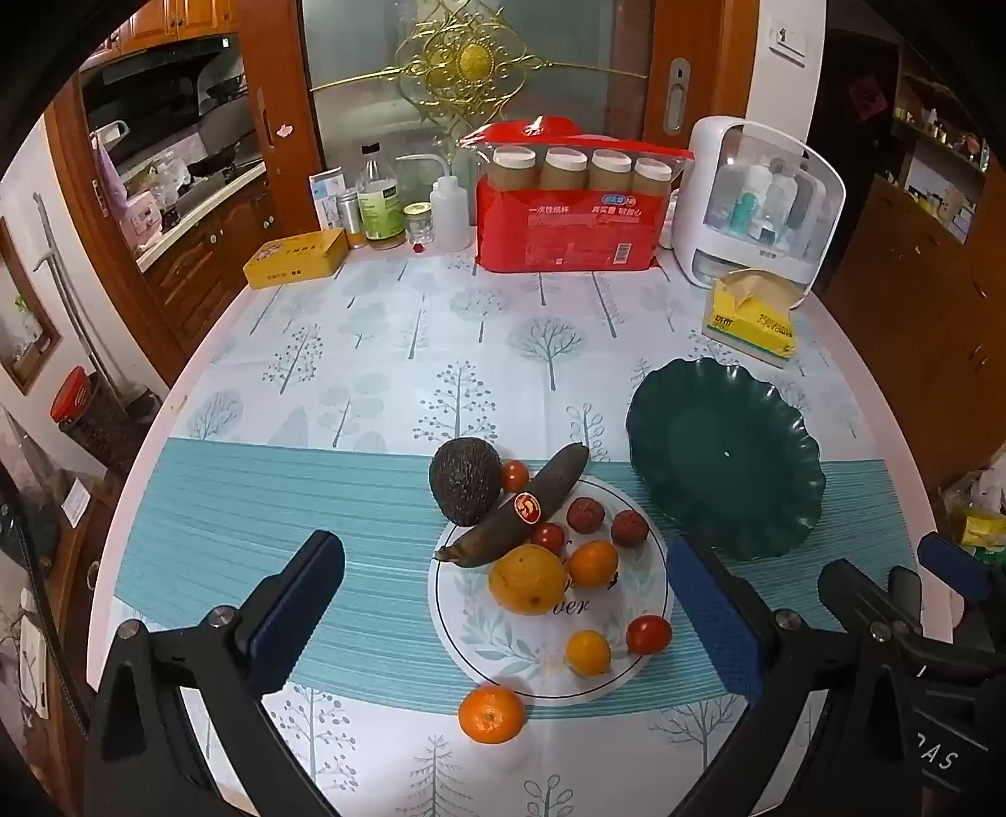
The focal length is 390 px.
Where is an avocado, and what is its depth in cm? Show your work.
Location: (466, 466)
Edges: (429, 482), (500, 482)
Span in pixels = 500 - 429 = 71 px
True span ≈ 5.5 cm
Distance = focal length · true span / span in pixels = 390 · 5.5 / 71 = 30.2 cm
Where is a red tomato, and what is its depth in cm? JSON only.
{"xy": [647, 633], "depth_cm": 23.9}
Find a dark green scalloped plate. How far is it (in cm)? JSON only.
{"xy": [728, 460], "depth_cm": 34.6}
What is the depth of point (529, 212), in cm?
45.3
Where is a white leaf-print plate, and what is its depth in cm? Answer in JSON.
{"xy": [497, 645], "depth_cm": 26.0}
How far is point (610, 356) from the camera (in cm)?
44.1
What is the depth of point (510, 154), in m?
0.395
